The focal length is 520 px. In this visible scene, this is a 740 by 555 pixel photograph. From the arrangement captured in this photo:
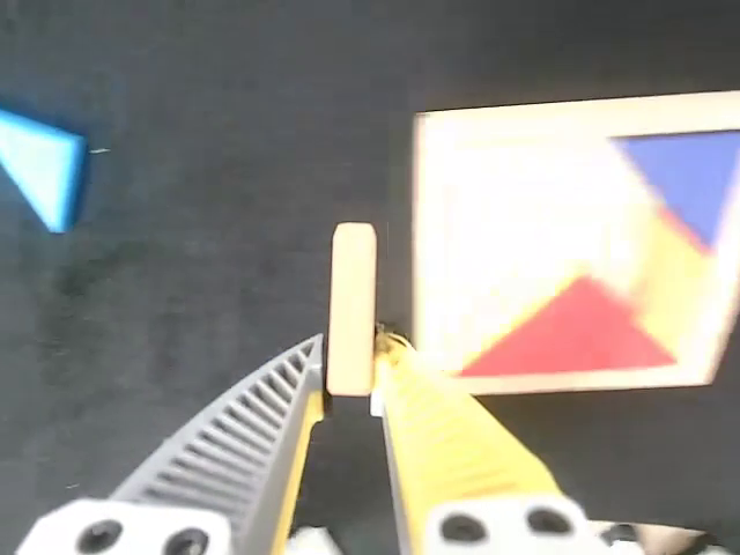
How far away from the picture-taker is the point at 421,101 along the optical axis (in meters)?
0.176

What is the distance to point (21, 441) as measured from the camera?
25.1cm

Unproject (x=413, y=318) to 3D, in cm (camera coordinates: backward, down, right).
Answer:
(-21.7, 2.0, 2.3)

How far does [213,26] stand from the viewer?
167mm

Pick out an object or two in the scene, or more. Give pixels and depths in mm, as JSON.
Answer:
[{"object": "square wooden tray", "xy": [520, 116], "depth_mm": 173}, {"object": "light-blue triangle", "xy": [45, 168], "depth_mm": 185}]

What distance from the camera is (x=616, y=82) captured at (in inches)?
6.64

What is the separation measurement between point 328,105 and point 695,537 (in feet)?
0.955

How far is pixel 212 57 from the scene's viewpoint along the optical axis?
172mm

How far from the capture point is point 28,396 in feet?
0.778

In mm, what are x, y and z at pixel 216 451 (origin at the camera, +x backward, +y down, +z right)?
(-88, 30, -23)

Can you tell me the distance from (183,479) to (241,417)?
1.7 centimetres

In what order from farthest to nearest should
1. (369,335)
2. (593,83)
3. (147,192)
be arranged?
(147,192), (593,83), (369,335)

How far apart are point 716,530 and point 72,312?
0.336 metres

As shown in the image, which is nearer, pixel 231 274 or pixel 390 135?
pixel 390 135

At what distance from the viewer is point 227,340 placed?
0.224 metres

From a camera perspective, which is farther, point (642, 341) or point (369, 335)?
point (642, 341)

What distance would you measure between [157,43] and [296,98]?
4.7cm

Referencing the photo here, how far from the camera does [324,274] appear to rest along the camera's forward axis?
20.9 centimetres
